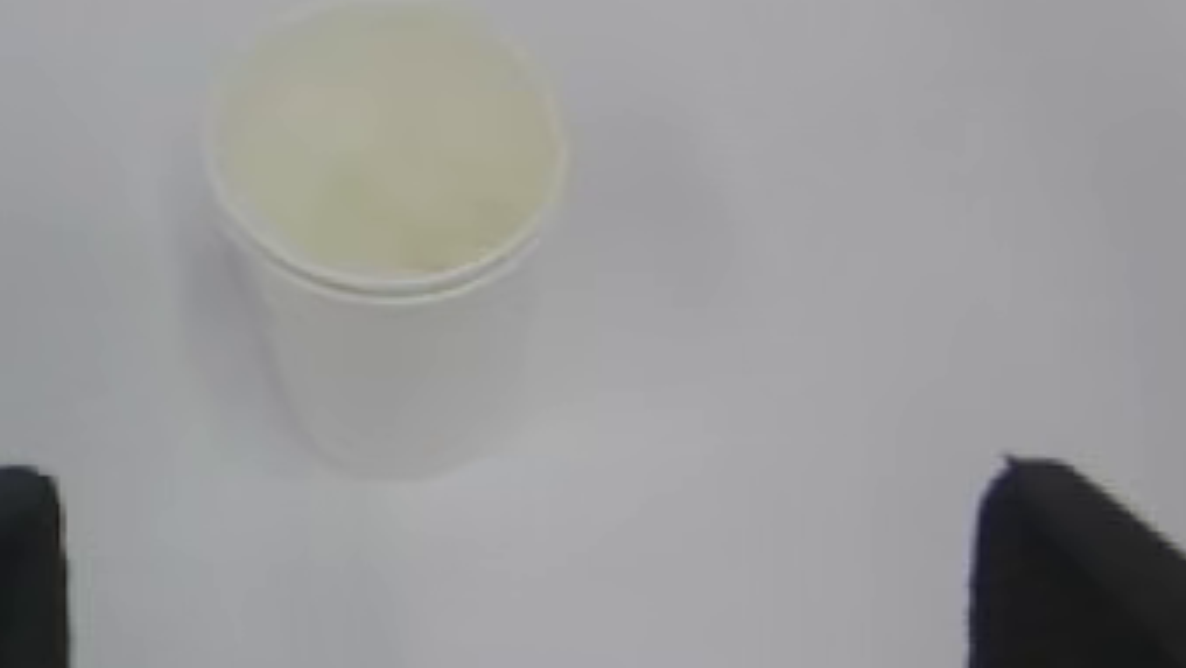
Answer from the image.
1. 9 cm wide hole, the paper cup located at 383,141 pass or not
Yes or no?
Yes.
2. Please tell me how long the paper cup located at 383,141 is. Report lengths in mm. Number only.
100
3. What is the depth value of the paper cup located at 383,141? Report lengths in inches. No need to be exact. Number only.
15
